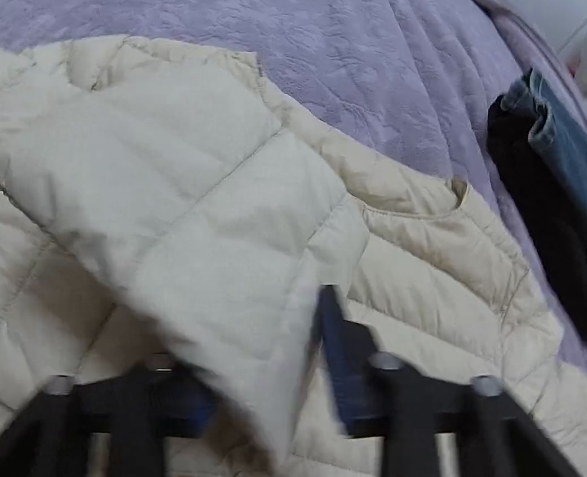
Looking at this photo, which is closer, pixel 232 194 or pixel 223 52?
pixel 232 194

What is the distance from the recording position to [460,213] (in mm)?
200

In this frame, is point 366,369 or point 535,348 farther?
point 535,348

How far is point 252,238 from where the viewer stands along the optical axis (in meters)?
0.10

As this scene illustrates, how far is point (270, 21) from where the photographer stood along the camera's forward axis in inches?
11.20

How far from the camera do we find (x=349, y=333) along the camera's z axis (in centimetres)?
9.5

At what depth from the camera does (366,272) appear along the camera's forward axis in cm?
16.8

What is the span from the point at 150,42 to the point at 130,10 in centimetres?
10.6

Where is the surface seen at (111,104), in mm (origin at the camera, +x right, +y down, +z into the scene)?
(-54, -39, 87)

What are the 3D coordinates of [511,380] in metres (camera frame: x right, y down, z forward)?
(0.151, 0.100, 0.189)

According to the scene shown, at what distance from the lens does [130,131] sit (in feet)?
0.28

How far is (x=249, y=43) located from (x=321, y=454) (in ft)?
0.95

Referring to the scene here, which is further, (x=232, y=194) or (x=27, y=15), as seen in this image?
(x=27, y=15)

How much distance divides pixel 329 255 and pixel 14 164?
10.5cm

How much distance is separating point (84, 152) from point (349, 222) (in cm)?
10.0

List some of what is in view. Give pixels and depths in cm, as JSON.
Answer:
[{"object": "jacket", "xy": [422, 275], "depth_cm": 18.1}, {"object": "black garment", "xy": [550, 231], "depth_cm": 30.4}]

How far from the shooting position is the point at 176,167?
9.2 cm

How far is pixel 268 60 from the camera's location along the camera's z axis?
25.4 cm
